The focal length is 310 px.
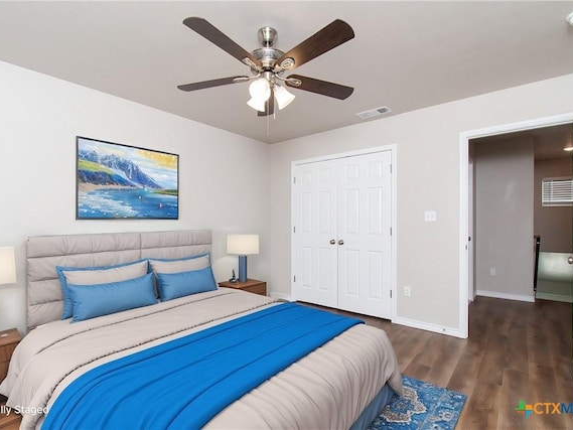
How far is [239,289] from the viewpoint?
363cm

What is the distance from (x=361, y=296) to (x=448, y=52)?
2883mm

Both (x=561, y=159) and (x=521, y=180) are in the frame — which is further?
(x=561, y=159)

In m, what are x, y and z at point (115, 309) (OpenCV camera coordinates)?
(-1.37, 0.75, 2.41)

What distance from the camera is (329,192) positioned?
14.3 ft

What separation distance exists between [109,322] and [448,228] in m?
3.35

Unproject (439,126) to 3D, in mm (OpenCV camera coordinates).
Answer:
(1696, -984, 3447)

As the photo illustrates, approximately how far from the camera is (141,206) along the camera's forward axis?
10.7ft

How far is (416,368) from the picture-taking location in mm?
2654

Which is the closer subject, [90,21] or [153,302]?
[90,21]

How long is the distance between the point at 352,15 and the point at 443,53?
902mm

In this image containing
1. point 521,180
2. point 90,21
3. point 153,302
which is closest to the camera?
point 90,21

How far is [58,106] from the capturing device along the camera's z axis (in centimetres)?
268

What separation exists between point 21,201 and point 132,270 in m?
1.03

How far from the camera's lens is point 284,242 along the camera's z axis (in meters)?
4.86

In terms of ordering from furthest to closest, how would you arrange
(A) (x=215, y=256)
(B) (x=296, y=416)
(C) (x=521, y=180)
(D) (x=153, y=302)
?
(C) (x=521, y=180) > (A) (x=215, y=256) > (D) (x=153, y=302) > (B) (x=296, y=416)

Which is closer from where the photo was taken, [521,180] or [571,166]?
[521,180]

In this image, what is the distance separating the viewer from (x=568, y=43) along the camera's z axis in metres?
2.25

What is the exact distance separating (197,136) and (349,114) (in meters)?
1.91

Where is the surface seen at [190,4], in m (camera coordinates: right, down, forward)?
(-0.56, -1.24, 1.79)

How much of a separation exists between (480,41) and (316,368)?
244 centimetres

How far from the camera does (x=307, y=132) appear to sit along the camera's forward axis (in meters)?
4.40

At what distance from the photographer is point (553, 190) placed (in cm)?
667
